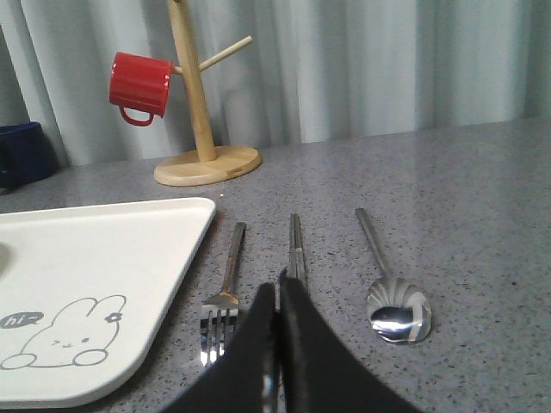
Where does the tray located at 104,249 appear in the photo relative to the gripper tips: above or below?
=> Above
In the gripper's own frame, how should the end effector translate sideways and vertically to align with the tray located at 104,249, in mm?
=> Left by 160mm and down by 113mm
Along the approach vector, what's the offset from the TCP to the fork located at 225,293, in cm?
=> 14.3cm
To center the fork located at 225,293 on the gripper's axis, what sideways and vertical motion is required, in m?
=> Left by 0.035m and down by 0.089m
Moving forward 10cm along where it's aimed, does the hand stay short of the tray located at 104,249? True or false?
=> True
